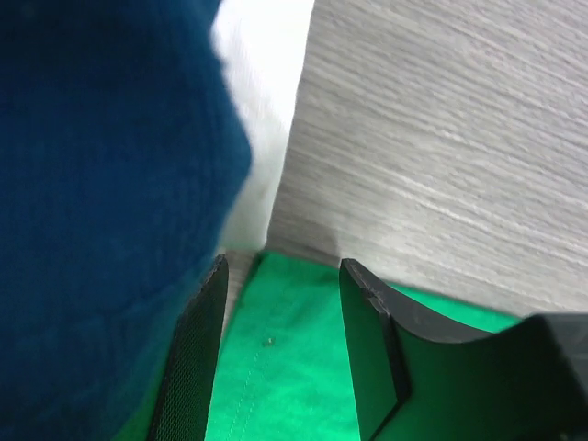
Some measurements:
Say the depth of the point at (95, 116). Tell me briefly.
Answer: In camera coordinates, the point at (95, 116) has a depth of 12.0 centimeters.
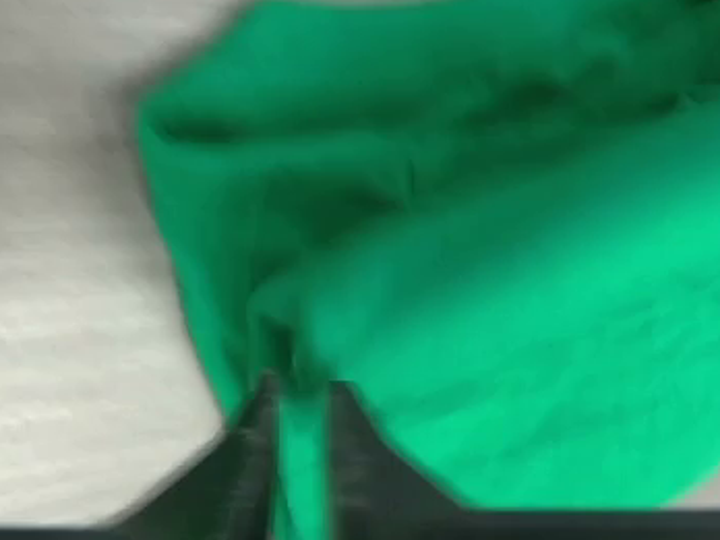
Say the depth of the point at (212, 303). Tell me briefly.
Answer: In camera coordinates, the point at (212, 303) has a depth of 21.1 centimeters.
